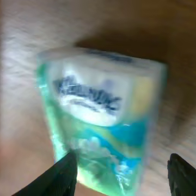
(1) For this image, determine the depth of the pack near <99, 109>. Give it in mm. No need to be exact. Leave out the unit.
Solution: 75
(2) As seen in the photo, which lies farther from the camera: pixel <142, 138> or pixel <35, 124>?
Solution: pixel <35, 124>
(3) How far is pixel <61, 25> from where the picture was taken, in mm? No need to be exact. Leave out the unit.
Solution: 96
